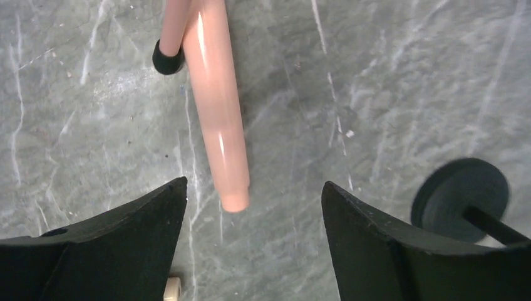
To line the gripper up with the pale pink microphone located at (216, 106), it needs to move 3.0 cm to the left.
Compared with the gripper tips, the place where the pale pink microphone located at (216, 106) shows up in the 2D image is higher.
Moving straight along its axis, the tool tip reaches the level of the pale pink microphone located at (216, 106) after 6.9 cm.
